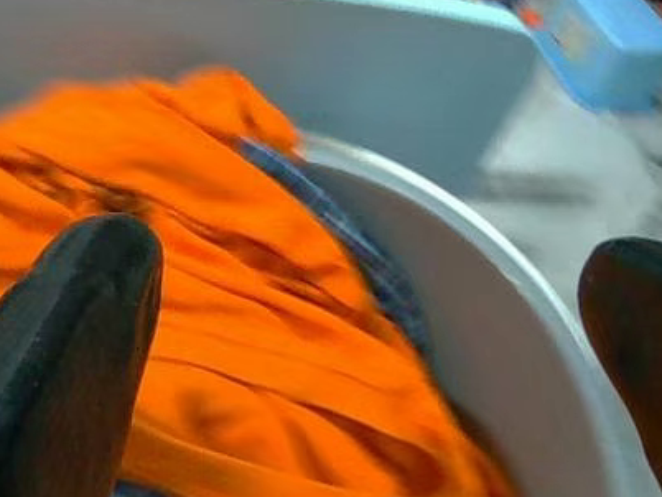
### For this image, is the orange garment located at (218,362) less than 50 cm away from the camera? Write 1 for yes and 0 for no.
1

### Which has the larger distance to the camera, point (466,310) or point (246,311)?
point (466,310)

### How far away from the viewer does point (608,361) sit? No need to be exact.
around 10 cm

